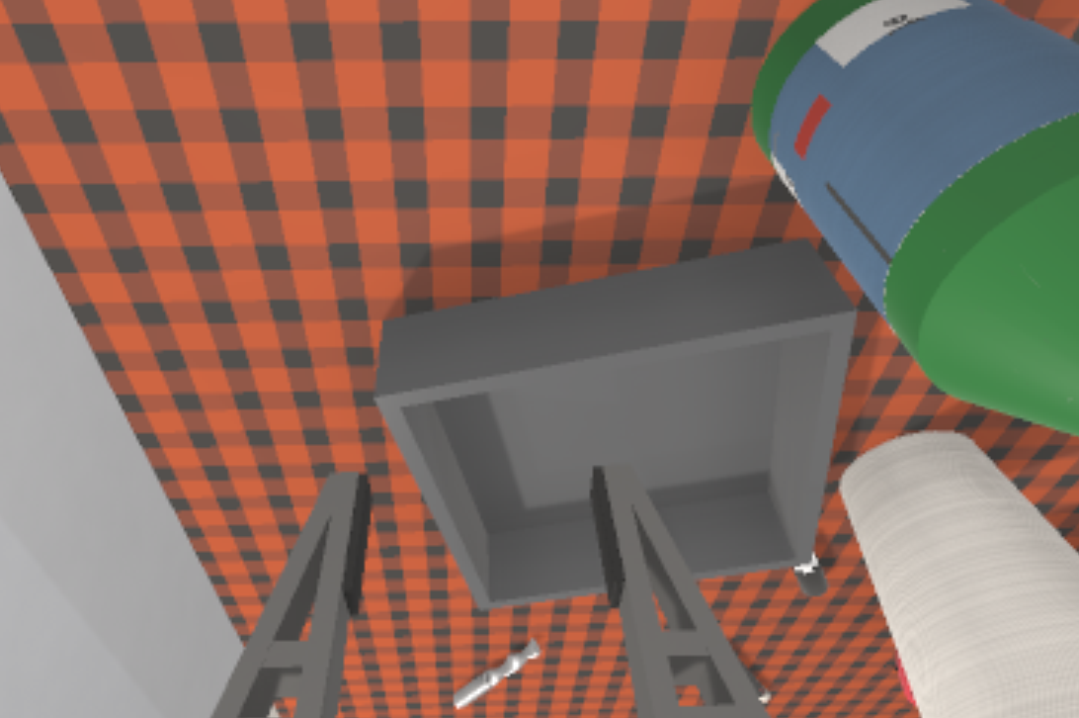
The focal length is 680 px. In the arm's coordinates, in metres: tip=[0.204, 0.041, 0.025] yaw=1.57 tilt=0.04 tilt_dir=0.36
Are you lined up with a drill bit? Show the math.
Drill bit: pixel (493, 674)
Going straight down, the gripper lands at: (466, 136)
Offset right in the image ≈ 0.005 m
Offset up in the image ≈ -0.369 m
Image right, in the arm's axes = (cos(yaw), sin(yaw)) = (cos(1.57), sin(1.57)) = (0.001, 1.000)
Image up, in the arm's axes = (-sin(yaw), cos(yaw)) = (-1.000, 0.001)
Move = offset right × image right + offset up × image up = 0.005 × (0.001, 1.000) + (-0.369) × (-1.000, 0.001) = (0.369, 0.005) m
New position = tip + move = (0.204, 0.041) + (0.369, 0.005) = (0.573, 0.046) m
Length of the move = √(0.369² + 0.005²) = 0.369 m
Lined up (within 0.02 m)? 0.369 ≥ 0.02, so no
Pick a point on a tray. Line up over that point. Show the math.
Tray: pixel (671, 419)
Going straight down, the gripper lands at: (466, 136)
Offset right in the image ≈ 0.079 m
Offset up in the image ≈ -0.128 m
Image right, in the arm's axes = (cos(yaw), sin(yaw)) = (cos(1.57), sin(1.57)) = (0.001, 1.000)
Image up, in the arm's axes = (-sin(yaw), cos(yaw)) = (-1.000, 0.001)
Move = offset right × image right + offset up × image up = 0.079 × (0.001, 1.000) + (-0.128) × (-1.000, 0.001) = (0.128, 0.079) m
New position = tip + move = (0.204, 0.041) + (0.128, 0.079) = (0.332, 0.120) m
Length of the move = √(0.128² + 0.079²) = 0.150 m
Lined up before moving (within 0.02 m)? 0.150 ≥ 0.02, so no
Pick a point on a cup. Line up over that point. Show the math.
Cup: pixel (1015, 633)
Going straight down, the gripper lands at: (466, 136)
Offset right in the image ≈ 0.176 m
Offset up in the image ≈ -0.143 m
Image right, in the arm's axes = (cos(yaw), sin(yaw)) = (cos(1.57), sin(1.57)) = (0.001, 1.000)
Image up, in the arm's axes = (-sin(yaw), cos(yaw)) = (-1.000, 0.001)
Move = offset right × image right + offset up × image up = 0.176 × (0.001, 1.000) + (-0.143) × (-1.000, 0.001) = (0.143, 0.176) m
New position = tip + move = (0.204, 0.041) + (0.143, 0.176) = (0.347, 0.217) m
Length of the move = √(0.143² + 0.176²) = 0.227 m
Lined up before moving (within 0.02 m)? 0.227 ≥ 0.02, so no
